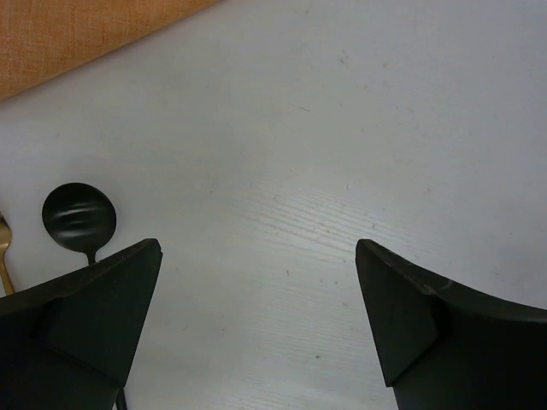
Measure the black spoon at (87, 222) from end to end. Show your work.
True size ≈ 5.1 cm
Opposite edges: (47, 197), (110, 237)
Size in the image = √((110 - 47)² + (237 - 197)²) = 75 px
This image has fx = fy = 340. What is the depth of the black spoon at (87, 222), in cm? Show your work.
Distance from the camera = focal length × true size / size in the image = 340 × 5.1 / 75 = 23.1 cm
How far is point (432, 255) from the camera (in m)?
0.307
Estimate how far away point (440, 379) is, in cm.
7.8
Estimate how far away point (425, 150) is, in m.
0.320
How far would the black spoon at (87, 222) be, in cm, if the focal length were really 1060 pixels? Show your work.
Distance from the camera = focal length × true size / size in the image = 1060 × 5.1 / 75 = 72.1 cm
